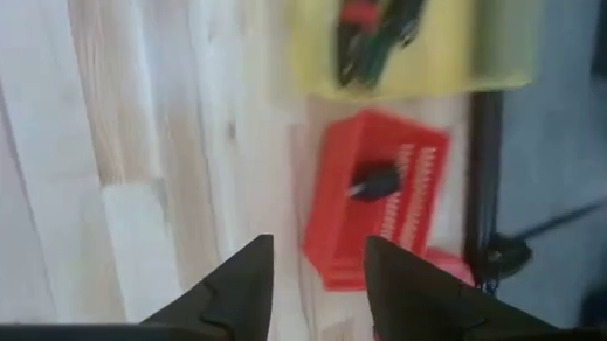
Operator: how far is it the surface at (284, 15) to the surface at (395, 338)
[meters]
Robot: 0.287 m
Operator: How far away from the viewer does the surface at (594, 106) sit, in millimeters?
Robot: 2471 mm
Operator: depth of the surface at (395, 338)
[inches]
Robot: 3.3 in
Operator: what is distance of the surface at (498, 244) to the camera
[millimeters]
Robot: 522 mm
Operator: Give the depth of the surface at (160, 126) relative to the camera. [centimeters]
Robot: 27.5 cm
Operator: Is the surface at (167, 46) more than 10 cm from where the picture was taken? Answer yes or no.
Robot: yes
